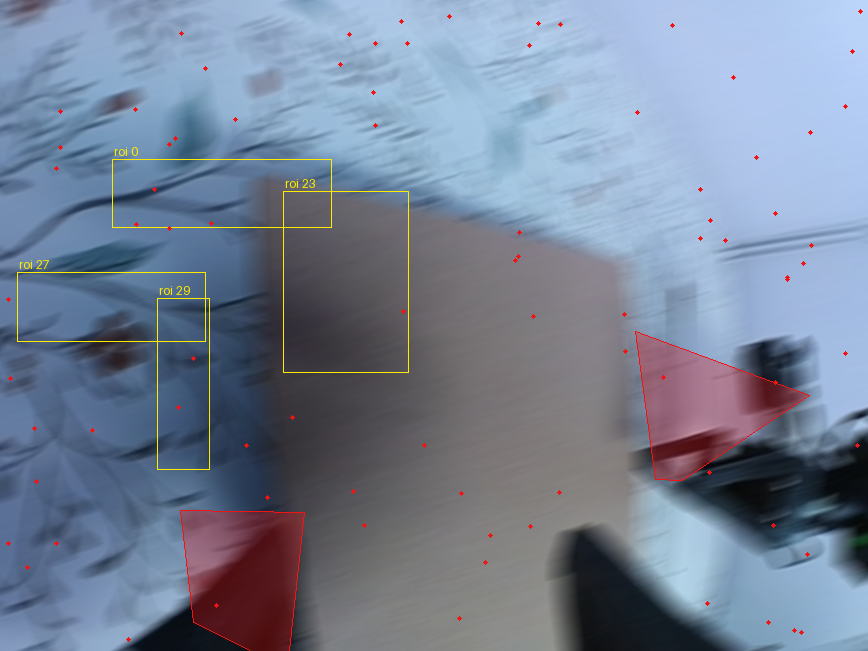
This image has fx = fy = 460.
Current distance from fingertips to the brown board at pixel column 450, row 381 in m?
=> 0.079
